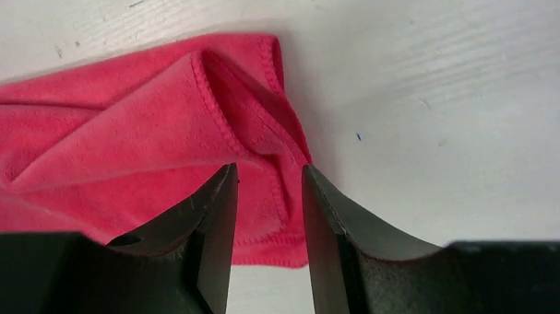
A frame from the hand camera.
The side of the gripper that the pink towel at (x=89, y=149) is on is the left.
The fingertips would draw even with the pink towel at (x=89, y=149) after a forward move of 0.033 metres.
